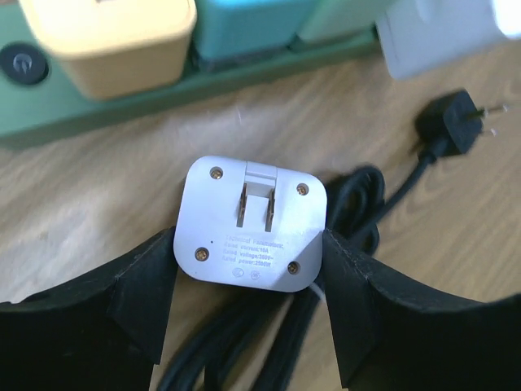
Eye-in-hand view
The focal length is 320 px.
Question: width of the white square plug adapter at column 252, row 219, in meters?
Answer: approx. 0.062 meters

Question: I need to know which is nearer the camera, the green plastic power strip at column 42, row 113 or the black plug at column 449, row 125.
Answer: the green plastic power strip

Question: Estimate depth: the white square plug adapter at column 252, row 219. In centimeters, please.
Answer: approx. 13.6 centimeters

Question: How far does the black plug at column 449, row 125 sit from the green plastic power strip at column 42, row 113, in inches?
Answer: approx. 8.1 inches

